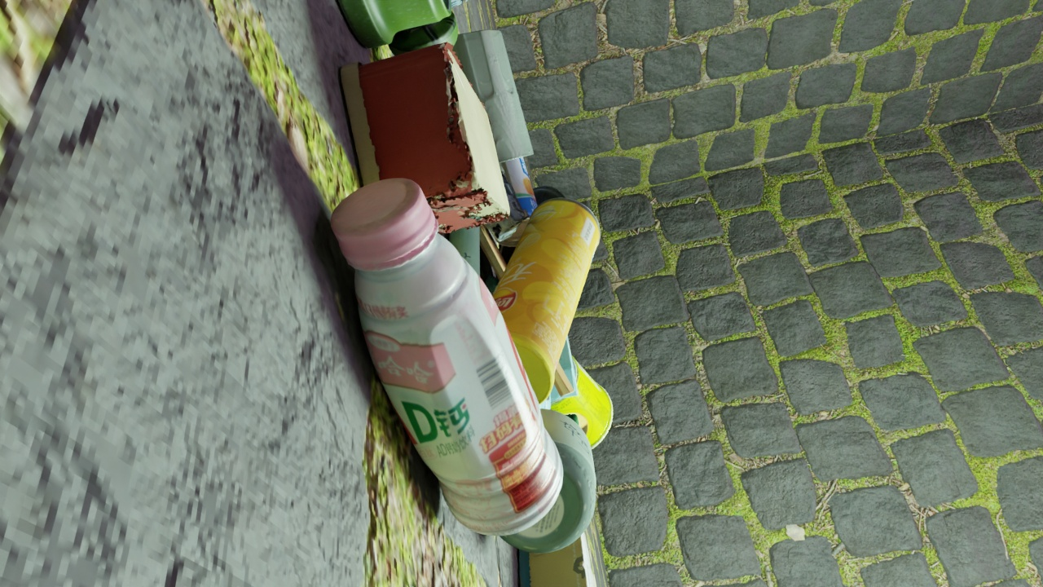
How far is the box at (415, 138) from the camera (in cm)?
46.1
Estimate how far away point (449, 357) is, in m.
0.327
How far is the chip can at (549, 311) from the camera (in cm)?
61.5
